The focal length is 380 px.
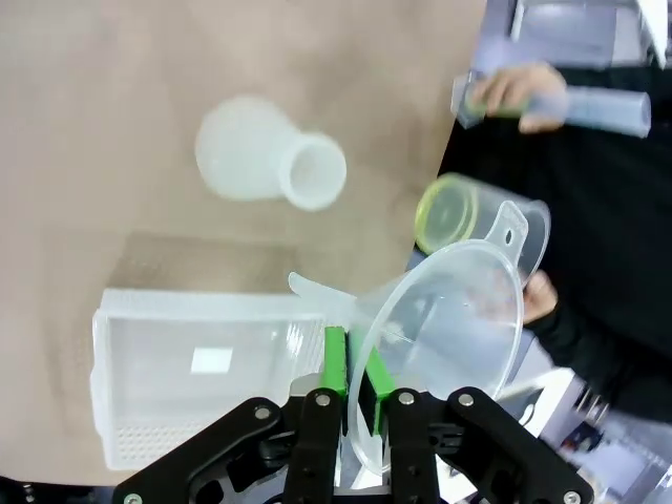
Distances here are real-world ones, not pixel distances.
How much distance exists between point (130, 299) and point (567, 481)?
14.58 inches

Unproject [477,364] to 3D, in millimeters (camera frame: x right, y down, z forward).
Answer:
(65, 50, 165)

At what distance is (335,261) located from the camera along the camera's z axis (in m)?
0.49

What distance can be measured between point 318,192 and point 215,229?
18.3 centimetres

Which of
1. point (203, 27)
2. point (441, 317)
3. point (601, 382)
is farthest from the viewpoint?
point (601, 382)

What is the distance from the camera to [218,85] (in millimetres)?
337

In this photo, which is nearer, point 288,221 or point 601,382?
point 288,221

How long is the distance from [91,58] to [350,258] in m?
0.39

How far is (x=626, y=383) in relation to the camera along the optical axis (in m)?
0.43

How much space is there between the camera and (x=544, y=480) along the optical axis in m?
0.07

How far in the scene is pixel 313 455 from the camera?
8.1 cm

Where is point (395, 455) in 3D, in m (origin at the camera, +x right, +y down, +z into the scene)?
(0.014, 0.047, 0.081)

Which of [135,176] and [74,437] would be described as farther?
[74,437]

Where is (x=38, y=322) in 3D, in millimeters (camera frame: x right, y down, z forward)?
(-321, 68, 310)

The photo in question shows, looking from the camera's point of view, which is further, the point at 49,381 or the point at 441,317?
the point at 49,381

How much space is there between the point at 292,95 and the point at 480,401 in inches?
14.43

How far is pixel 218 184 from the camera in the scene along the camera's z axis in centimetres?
37.5

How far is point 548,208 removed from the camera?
1.571ft

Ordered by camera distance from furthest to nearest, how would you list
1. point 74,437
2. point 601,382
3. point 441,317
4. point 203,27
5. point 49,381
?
1. point 601,382
2. point 74,437
3. point 49,381
4. point 203,27
5. point 441,317

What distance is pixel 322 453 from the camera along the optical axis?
8.2 centimetres

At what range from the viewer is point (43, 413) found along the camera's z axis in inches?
13.14

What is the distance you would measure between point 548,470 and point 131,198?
1.247 ft

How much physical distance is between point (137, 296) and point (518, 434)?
36.7 cm
